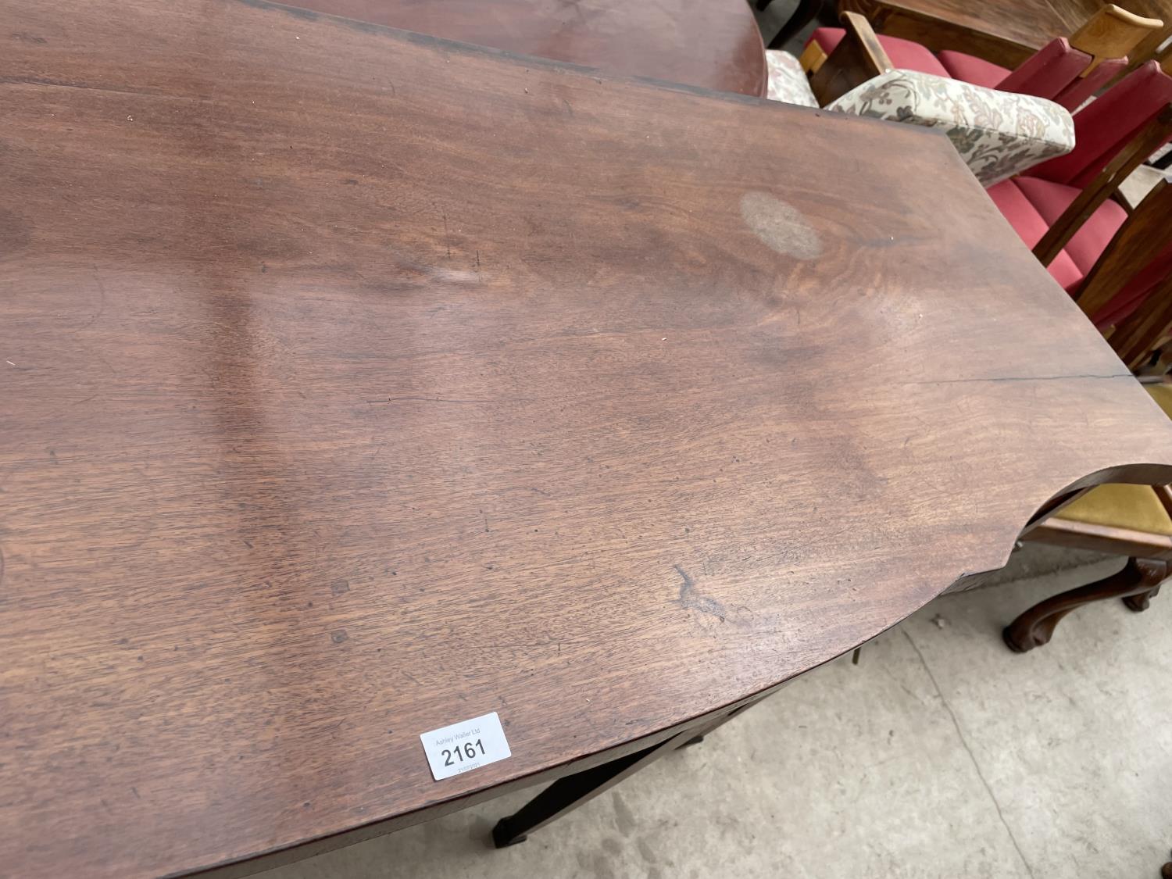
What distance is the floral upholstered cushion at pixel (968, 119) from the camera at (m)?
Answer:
About 2.034m.
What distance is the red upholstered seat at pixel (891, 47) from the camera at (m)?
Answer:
The camera is 2.878m from the red upholstered seat at pixel (891, 47).
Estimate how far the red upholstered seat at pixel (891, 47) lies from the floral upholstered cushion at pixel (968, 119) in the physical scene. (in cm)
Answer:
Around 95.6cm.
